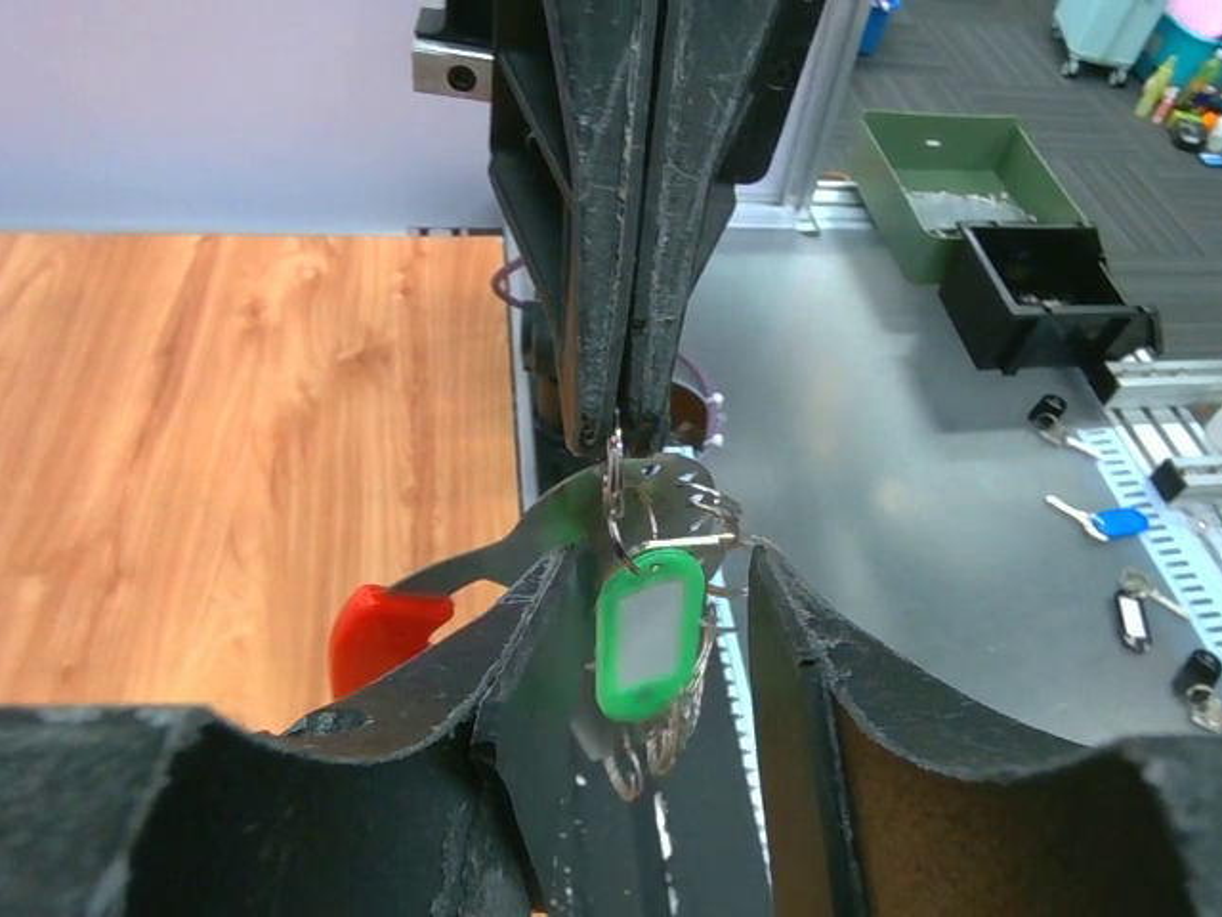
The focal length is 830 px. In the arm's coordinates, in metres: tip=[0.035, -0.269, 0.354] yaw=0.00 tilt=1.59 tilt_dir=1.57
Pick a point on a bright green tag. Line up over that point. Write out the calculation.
Bright green tag: pixel (652, 600)
Spot straight below the gripper: (661, 563)
Error right in the picture ~ -0.002 m
Error up in the picture ~ -0.013 m
Picture right, in the arm's axes = (cos(yaw), sin(yaw)) = (cos(0.00), sin(0.00)) = (1.000, 0.000)
Picture up, in the arm's axes = (-sin(yaw), cos(yaw)) = (0.000, 1.000)
Move = error right * picture right + error up * picture up = -0.002 * (1.000, 0.000) + (-0.013) * (0.000, 1.000) = (-0.002, -0.013) m
New position = tip + move = (0.035, -0.269) + (-0.002, -0.013) = (0.033, -0.282) m
Length of the move = sqrt((-0.002)**2 + (-0.013)**2) = 0.013 m
Lined up before the move (within 0.02 m)? 0.013 < 0.02, so yes
